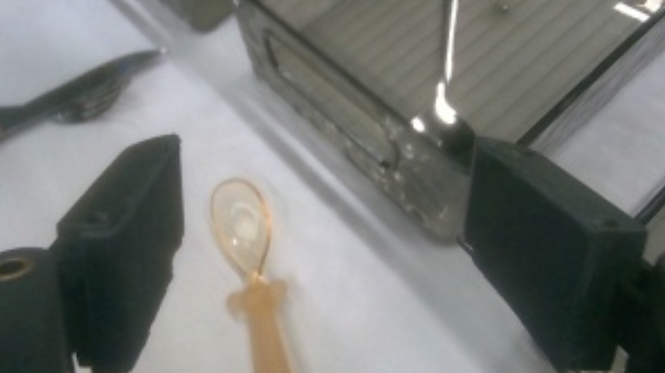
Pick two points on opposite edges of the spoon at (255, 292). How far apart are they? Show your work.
Real size ≈ 2.5 cm
Endpoints: (231, 297), (284, 287)
Size in the image = √((284 - 231)² + (297 - 287)²) = 54 px
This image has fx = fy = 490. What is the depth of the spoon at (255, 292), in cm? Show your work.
Depth = focal length · real size / size in the image = 490 · 2.5 / 54 = 22.7 cm
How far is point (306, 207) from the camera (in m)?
0.24
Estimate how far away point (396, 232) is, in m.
0.23
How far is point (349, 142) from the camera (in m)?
0.23
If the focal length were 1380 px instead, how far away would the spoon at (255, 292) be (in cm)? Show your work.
Depth = focal length · real size / size in the image = 1380 · 2.5 / 54 = 63.9 cm
